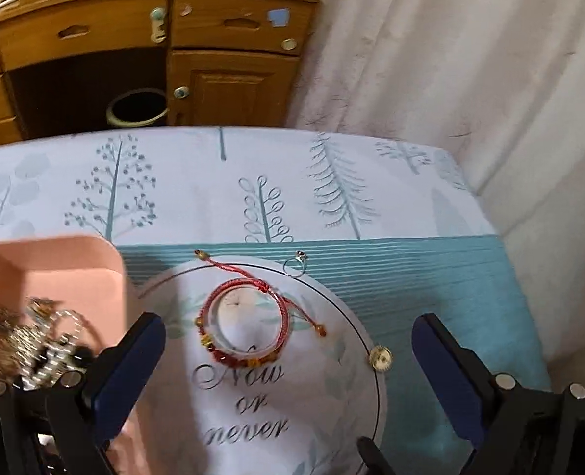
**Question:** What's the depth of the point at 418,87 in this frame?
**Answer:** 435 millimeters from the camera.

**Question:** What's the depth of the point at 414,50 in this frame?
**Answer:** 384 millimeters from the camera.

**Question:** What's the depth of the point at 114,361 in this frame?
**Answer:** 71 millimeters from the camera.

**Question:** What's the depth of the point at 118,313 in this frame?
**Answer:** 176 millimeters from the camera.

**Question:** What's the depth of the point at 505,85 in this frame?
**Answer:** 281 millimeters from the camera.

